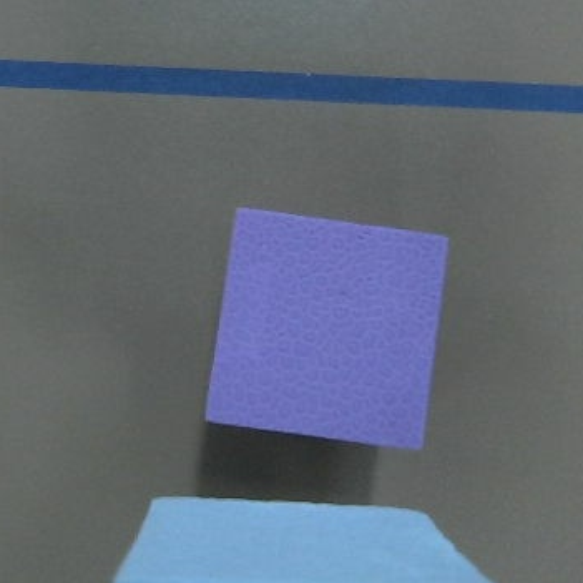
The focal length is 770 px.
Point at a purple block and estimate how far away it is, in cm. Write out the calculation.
Pixel: (331, 303)
Edges: (221, 314), (435, 343)
Apparent size = √((435 − 221)² + (343 − 314)²) = 216 px
Actual size ≈ 6.0 cm
Distance from the camera = focal length × actual size / apparent size = 770 × 6.0 / 216 = 21.4 cm
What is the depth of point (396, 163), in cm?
27.8
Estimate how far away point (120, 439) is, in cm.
27.2
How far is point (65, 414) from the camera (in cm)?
27.3
